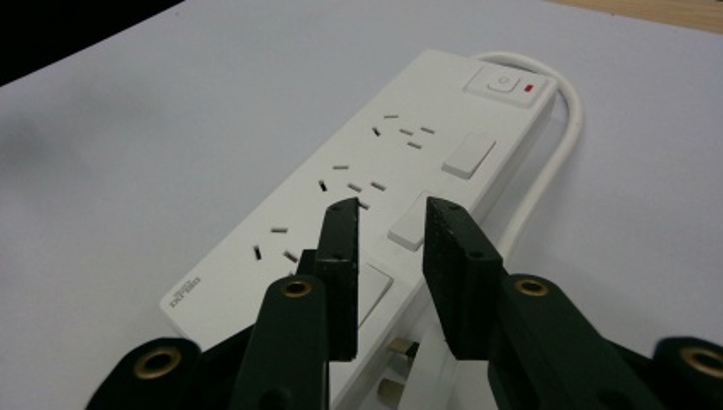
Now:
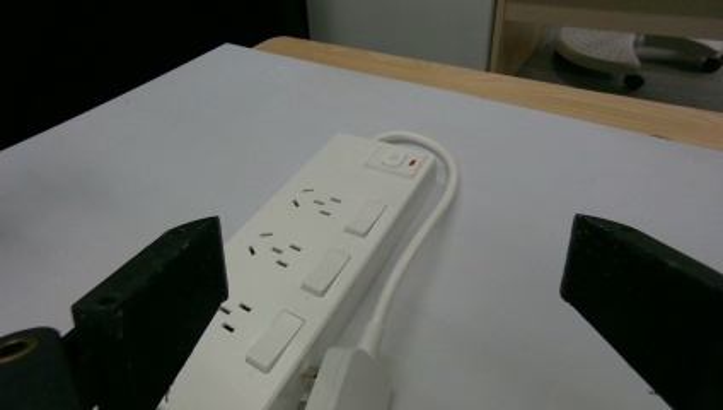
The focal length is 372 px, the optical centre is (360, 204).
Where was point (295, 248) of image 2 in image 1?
[378, 187]
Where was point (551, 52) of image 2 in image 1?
out of view
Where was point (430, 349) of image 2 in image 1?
hidden
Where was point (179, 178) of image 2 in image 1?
[235, 99]
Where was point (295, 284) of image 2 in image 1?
[380, 231]
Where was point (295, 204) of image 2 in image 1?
[376, 132]
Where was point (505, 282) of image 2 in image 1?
[656, 253]
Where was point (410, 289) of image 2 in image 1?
[521, 250]
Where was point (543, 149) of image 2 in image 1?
[703, 81]
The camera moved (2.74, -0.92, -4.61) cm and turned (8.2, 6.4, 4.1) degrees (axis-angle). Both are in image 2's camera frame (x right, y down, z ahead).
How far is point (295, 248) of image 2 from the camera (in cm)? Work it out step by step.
Match in image 1: (378, 187)
Lens distortion: small
Corrected for the turn = (378, 187) rotated by (-8.2, -6.4, -4.1) degrees = (337, 241)
Shift in x = 337 − 295 = 42 px
Pixels from centre = 337 − 360 = -23 px
Depth = (focal length × move right − pixels from centre × move ahead) ÷ shift = (372 × 2.74 − (-23) × (-4.61)) ÷ 42 = (1019.28 − 106.03) ÷ 42 = 913.25 ÷ 42 = 21.7 cm
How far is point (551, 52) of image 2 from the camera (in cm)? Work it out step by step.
Match in image 1: out of view, so can't triangulate
Depth by eye ≈ 172.1 cm
